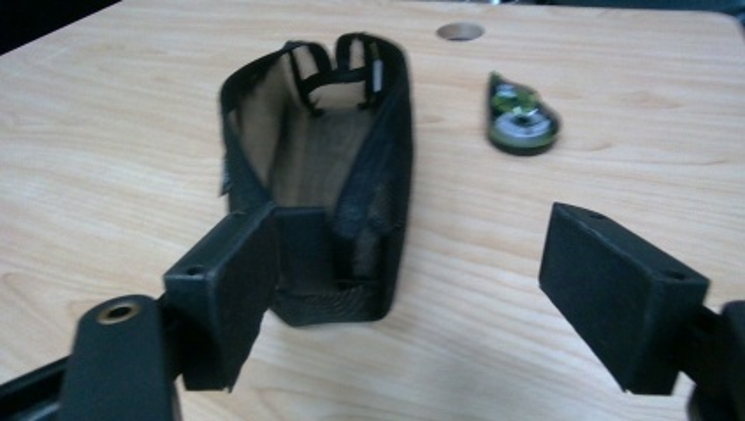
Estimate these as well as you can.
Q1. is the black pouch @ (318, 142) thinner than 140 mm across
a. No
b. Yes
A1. b.

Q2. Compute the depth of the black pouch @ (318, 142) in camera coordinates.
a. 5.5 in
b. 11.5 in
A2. b.

